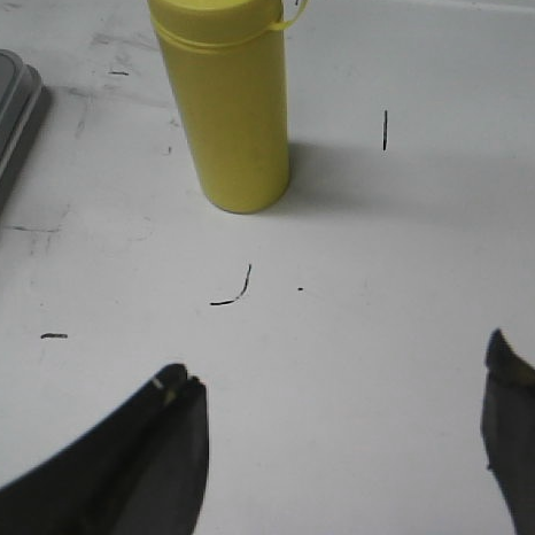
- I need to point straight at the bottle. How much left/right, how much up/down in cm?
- left by 5.4 centimetres and up by 7.2 centimetres
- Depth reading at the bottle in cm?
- 24.9 centimetres
